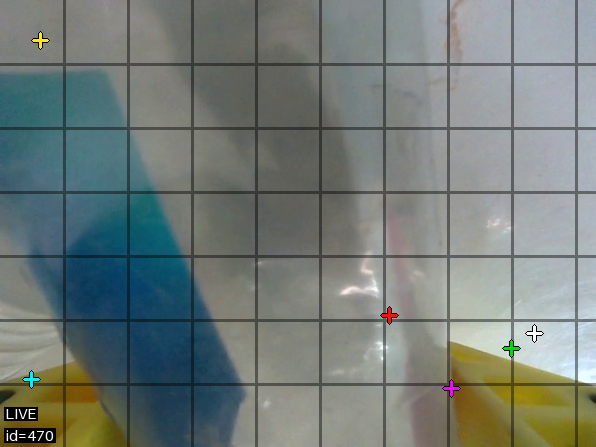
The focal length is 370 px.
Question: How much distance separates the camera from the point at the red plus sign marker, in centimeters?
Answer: About 10.9 centimeters.

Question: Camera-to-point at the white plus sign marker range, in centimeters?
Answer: About 9.8 centimeters.

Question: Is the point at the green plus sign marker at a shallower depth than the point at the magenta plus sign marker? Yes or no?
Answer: No.

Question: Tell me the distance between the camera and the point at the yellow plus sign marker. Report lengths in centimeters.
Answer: About 8.3 centimeters.

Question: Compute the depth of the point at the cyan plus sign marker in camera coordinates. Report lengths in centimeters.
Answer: About 6.8 centimeters.

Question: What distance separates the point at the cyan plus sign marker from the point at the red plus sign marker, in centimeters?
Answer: About 8.8 centimeters.

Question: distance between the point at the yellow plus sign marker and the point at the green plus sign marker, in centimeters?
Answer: About 14.3 centimeters.

